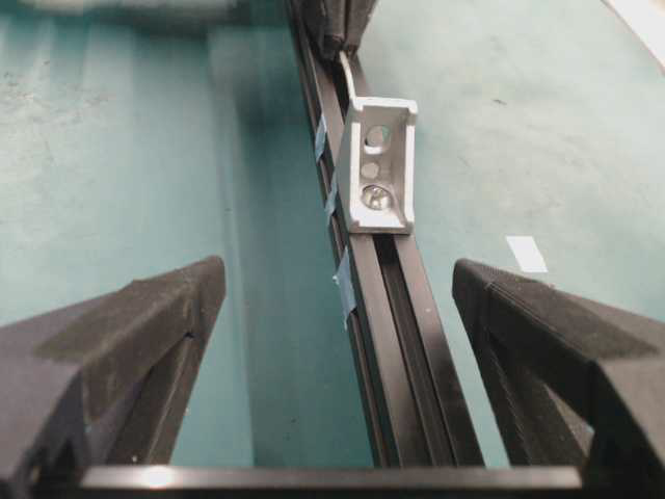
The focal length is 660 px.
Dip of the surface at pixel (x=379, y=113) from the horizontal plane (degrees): 82
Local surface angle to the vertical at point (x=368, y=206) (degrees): 84
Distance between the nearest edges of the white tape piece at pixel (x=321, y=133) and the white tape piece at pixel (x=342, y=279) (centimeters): 4.8
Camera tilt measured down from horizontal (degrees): 45
